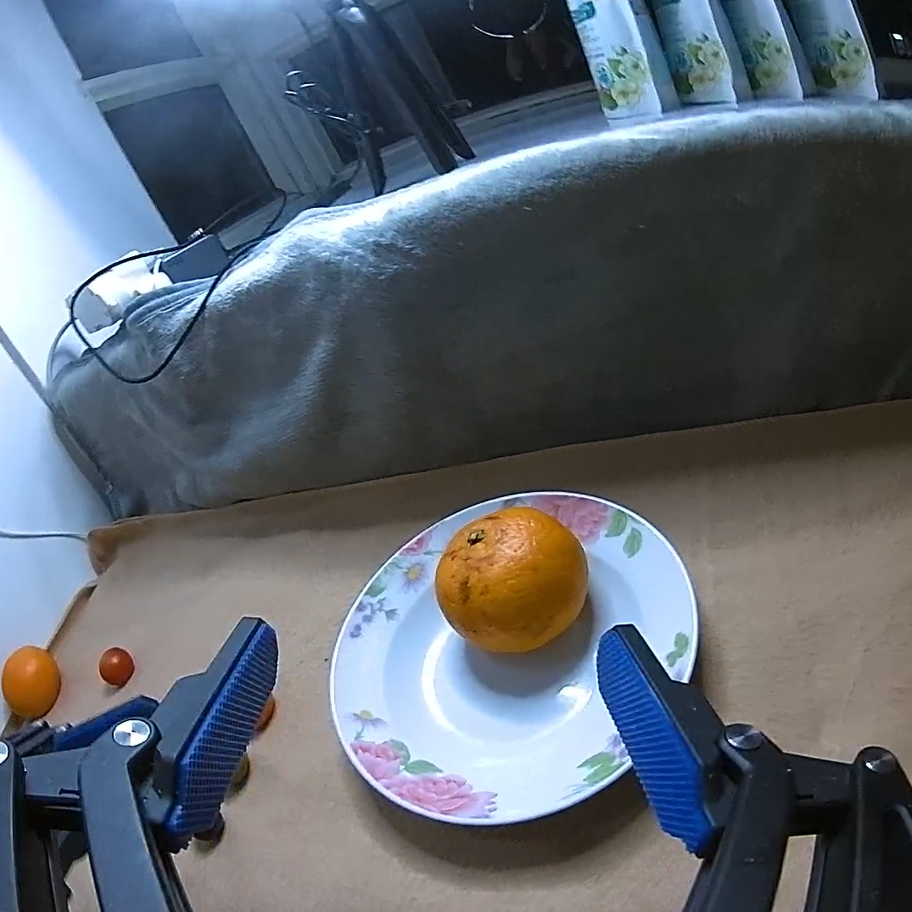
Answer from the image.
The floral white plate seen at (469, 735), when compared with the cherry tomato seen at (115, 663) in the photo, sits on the right.
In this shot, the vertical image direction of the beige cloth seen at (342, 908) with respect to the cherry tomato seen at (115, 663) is down.
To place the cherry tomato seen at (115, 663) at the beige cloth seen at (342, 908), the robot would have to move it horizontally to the right in the image.
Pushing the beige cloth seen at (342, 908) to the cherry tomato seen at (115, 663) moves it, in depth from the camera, farther
